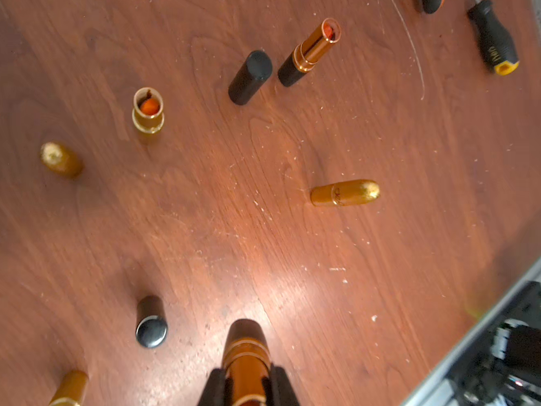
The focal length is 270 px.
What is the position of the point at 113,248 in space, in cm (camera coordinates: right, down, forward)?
(-12.0, 3.3, 19.7)

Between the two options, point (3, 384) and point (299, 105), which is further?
point (299, 105)

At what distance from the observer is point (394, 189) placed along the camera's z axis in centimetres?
32.2

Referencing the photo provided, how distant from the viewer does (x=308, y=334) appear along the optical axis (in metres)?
0.268

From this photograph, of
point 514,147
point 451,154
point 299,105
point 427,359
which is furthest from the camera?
point 514,147

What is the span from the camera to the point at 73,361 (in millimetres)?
183

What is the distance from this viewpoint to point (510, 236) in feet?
1.368

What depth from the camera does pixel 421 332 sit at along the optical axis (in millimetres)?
335

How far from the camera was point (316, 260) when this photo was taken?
274mm

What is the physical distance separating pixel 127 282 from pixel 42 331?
62 mm

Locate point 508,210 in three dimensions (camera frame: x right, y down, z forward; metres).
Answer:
(0.334, 0.011, 0.416)

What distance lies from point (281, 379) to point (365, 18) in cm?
33.7

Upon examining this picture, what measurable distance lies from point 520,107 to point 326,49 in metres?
0.378

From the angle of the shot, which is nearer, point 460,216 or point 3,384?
point 3,384

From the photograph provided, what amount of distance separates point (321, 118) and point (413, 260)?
0.191 m

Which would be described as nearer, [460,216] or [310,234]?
[310,234]

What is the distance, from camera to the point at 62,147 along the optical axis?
0.523 ft

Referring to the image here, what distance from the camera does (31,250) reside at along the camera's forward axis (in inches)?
6.92

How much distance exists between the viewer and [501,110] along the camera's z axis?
1.348 feet

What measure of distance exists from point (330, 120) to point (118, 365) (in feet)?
0.910

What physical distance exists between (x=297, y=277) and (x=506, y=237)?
1.124ft

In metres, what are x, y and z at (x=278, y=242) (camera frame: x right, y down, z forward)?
(0.006, 0.035, 0.256)

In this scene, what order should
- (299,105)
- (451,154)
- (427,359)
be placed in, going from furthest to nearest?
(451,154) > (427,359) > (299,105)
